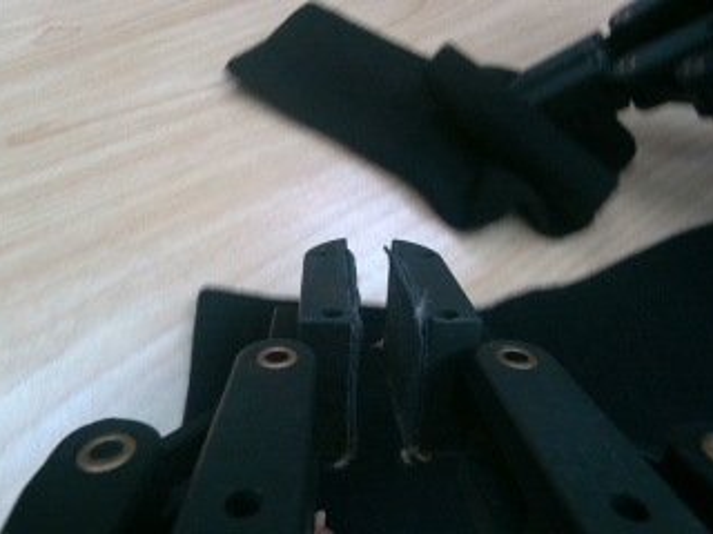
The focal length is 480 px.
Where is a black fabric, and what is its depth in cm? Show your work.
Position in the image: (428, 116)
Edge pixels: (244, 53), (605, 199)
Apparent size = sqrt((605 - 244)^2 + (199 - 53)^2) = 389 px
Real size ≈ 16.3 cm
Depth = focal length * real size / apparent size = 480 * 16.3 / 389 = 20.1 cm
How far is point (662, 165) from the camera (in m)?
0.205
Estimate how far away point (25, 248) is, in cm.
15.9
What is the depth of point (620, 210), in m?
0.190
